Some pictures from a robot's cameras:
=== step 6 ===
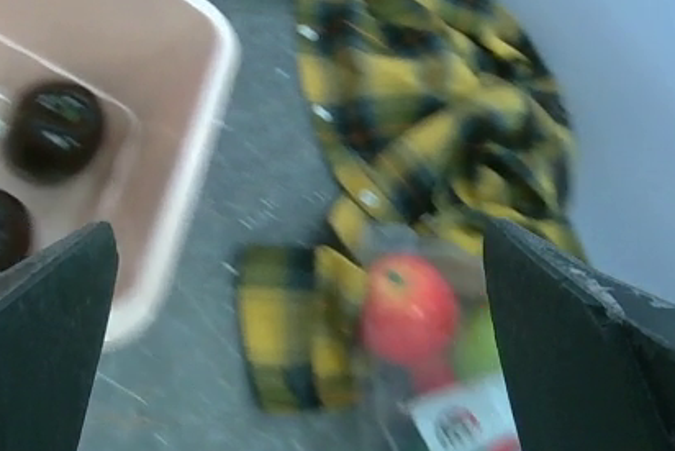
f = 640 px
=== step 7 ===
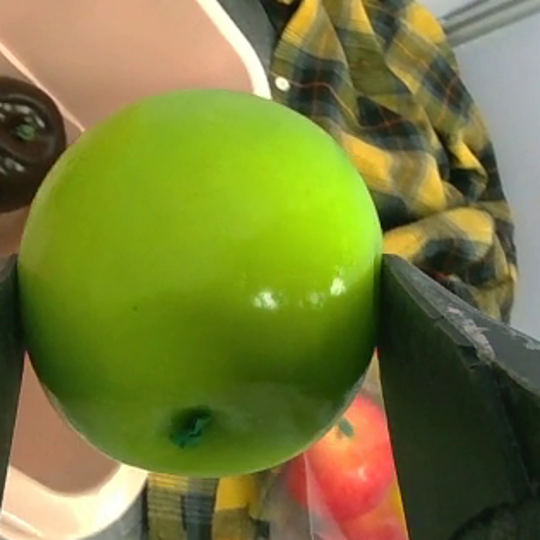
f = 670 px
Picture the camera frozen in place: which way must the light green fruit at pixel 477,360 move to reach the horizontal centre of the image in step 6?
Left.

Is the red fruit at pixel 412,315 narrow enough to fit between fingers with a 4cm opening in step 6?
No.

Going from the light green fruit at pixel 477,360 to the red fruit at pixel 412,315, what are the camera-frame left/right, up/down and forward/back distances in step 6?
4.2cm to the left, then 2.6cm up, then 2.1cm forward.

